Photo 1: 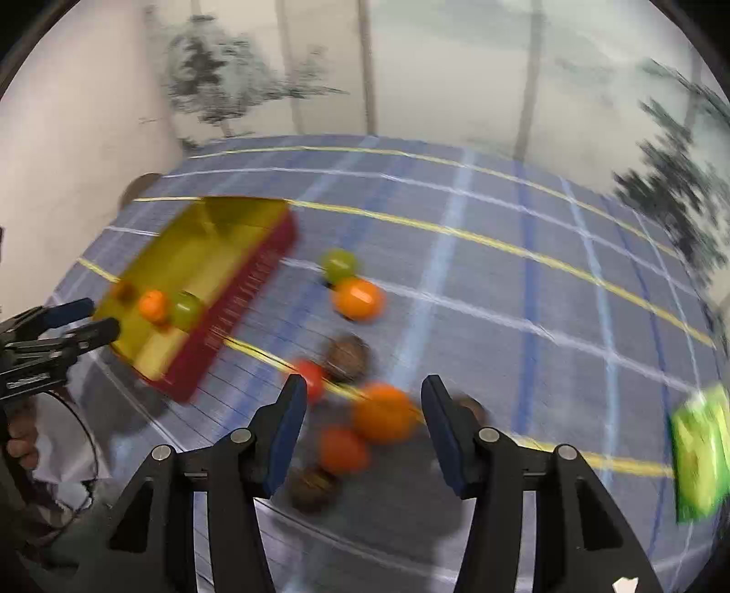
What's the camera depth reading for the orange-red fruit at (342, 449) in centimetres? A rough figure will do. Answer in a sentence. The distance from the camera to the orange-red fruit at (342, 449) is 16 centimetres.
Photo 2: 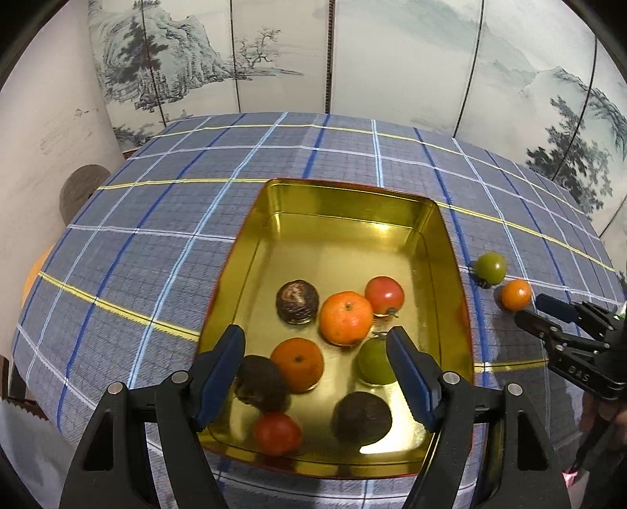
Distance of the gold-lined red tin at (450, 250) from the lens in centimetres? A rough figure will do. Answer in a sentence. In camera coordinates, the gold-lined red tin at (450, 250) has a depth of 18 centimetres.
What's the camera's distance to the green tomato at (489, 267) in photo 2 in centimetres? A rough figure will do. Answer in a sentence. The range from the camera to the green tomato at (489, 267) in photo 2 is 20 centimetres.
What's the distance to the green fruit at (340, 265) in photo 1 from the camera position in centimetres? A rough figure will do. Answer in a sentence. The distance between the camera and the green fruit at (340, 265) in photo 1 comes out to 25 centimetres.
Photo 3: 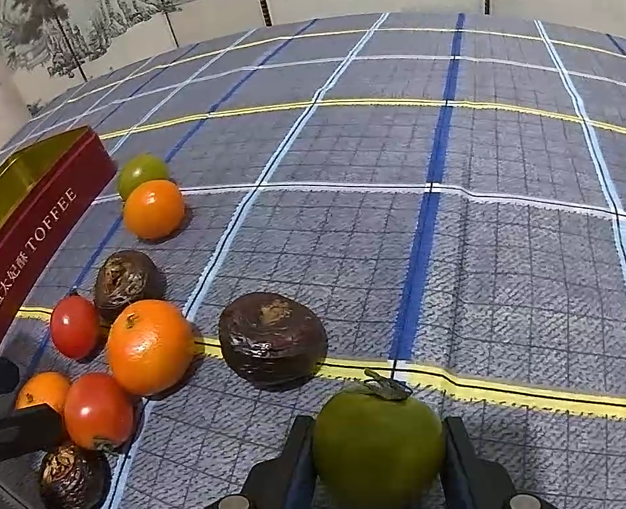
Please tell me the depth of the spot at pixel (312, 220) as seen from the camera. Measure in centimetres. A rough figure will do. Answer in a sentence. The spot at pixel (312, 220) lies at roughly 22 centimetres from the camera.
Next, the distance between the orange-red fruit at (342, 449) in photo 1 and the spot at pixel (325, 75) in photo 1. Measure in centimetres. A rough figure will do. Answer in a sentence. The real-world distance between the orange-red fruit at (342, 449) in photo 1 and the spot at pixel (325, 75) in photo 1 is approximately 114 centimetres.
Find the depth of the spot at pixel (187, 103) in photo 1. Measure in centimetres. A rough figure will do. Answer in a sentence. The range from the camera to the spot at pixel (187, 103) in photo 1 is 107 centimetres.
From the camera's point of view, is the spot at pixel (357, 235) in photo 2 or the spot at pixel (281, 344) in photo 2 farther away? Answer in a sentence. Of the spot at pixel (281, 344) in photo 2 and the spot at pixel (357, 235) in photo 2, the one sitting further away is the spot at pixel (357, 235) in photo 2.
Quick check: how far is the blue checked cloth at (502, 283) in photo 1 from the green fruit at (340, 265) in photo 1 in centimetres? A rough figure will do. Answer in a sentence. The segment joining the blue checked cloth at (502, 283) in photo 1 and the green fruit at (340, 265) in photo 1 has a length of 16 centimetres.
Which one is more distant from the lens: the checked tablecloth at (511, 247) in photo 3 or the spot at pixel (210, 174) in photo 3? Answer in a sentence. Between the checked tablecloth at (511, 247) in photo 3 and the spot at pixel (210, 174) in photo 3, the more distant from the lens is the spot at pixel (210, 174) in photo 3.
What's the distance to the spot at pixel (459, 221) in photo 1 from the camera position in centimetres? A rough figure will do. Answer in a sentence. From where the picture was taken, the spot at pixel (459, 221) in photo 1 is about 33 centimetres away.
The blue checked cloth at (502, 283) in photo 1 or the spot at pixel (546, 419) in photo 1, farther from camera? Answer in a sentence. Ranking the blue checked cloth at (502, 283) in photo 1 and the spot at pixel (546, 419) in photo 1 by depth, the farther comes out as the blue checked cloth at (502, 283) in photo 1.
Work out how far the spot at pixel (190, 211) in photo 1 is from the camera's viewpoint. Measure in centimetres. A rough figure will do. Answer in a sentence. The distance between the lens and the spot at pixel (190, 211) in photo 1 is 32 centimetres.
